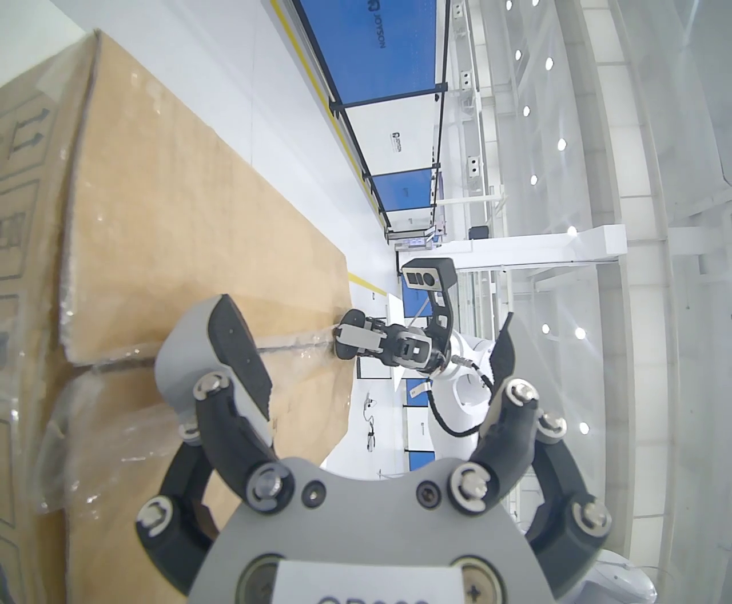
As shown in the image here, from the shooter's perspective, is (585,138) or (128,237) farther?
(585,138)

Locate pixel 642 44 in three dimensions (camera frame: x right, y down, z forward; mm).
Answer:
(4222, -4057, 3587)

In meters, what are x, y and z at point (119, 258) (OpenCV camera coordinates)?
(-0.091, -0.016, 0.093)

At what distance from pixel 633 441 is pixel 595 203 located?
4.296 m

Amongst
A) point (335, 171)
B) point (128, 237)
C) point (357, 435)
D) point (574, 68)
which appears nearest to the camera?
point (128, 237)

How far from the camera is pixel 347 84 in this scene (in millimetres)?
2408

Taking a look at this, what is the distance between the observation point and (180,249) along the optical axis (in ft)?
0.388

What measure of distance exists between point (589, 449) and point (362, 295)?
564.4 cm

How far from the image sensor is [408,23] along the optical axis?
1871 millimetres

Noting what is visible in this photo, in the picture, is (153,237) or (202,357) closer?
(202,357)

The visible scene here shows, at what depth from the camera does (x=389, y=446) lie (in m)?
4.626

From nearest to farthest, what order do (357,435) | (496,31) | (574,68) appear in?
(357,435) → (574,68) → (496,31)

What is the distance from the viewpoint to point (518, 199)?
5906mm

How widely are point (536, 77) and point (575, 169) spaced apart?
7.102 feet

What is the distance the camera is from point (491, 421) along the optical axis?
7.7 centimetres

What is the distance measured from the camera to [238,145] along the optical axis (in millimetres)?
1308

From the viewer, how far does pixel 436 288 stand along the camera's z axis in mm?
334

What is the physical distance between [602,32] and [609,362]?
19.262 ft

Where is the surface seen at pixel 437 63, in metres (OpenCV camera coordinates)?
(0.528, -2.001, 2.189)

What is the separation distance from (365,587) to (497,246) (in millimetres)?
6035

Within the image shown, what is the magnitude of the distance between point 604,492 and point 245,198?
298.50 inches

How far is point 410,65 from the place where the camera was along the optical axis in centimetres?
221.5

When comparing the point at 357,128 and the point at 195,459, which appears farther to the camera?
the point at 357,128
